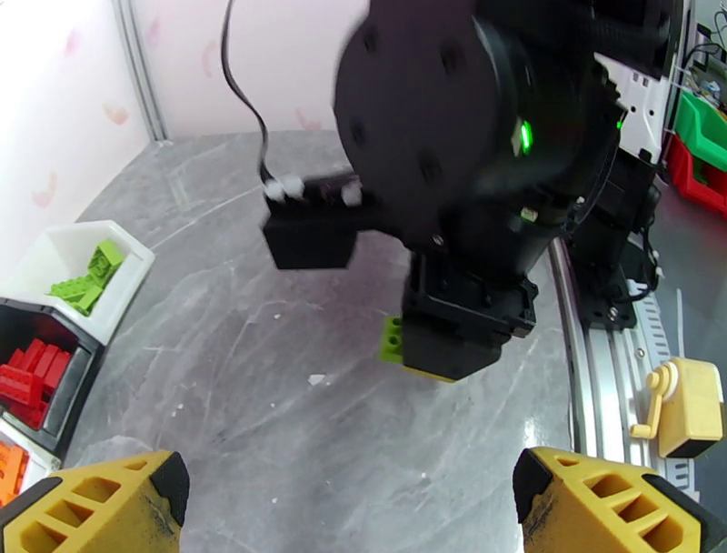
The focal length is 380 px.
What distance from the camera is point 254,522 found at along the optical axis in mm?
223

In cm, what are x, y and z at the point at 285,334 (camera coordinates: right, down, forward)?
(-5.8, 4.0, 33.1)

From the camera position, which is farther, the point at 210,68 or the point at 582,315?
the point at 210,68

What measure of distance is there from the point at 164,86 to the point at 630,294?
85.8 centimetres

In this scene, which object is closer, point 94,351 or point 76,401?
point 76,401

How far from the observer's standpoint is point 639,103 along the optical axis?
208 mm

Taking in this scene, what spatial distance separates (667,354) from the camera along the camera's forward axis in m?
0.271

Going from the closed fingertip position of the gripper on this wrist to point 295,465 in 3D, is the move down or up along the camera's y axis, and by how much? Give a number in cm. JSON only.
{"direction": "down", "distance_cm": 8.0}

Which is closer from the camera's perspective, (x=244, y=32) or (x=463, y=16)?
(x=463, y=16)

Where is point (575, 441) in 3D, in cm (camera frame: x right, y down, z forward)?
(17.5, 11.9, 23.9)

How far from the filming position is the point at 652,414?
0.222m

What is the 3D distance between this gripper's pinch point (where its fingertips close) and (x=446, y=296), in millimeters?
92

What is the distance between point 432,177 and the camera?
0.295 feet

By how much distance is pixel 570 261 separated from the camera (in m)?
0.352

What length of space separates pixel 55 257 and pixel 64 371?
0.211 metres

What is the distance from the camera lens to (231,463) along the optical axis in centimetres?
25.4

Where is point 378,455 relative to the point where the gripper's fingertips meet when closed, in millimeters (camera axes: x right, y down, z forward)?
(16, 71, 164)

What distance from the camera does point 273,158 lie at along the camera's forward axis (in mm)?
542

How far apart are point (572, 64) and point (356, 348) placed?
0.880ft

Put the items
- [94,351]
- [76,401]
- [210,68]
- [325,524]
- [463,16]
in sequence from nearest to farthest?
1. [463,16]
2. [325,524]
3. [76,401]
4. [94,351]
5. [210,68]

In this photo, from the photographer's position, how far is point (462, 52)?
0.228 ft

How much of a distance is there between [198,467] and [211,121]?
662mm

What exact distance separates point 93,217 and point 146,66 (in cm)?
35.2

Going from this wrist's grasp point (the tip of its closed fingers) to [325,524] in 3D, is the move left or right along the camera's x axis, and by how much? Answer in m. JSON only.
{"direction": "left", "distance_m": 0.020}

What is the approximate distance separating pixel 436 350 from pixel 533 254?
0.243 feet

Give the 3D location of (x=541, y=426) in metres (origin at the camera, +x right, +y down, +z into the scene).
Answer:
(0.147, 0.106, 0.253)

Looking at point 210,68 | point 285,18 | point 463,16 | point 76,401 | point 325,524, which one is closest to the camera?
point 463,16
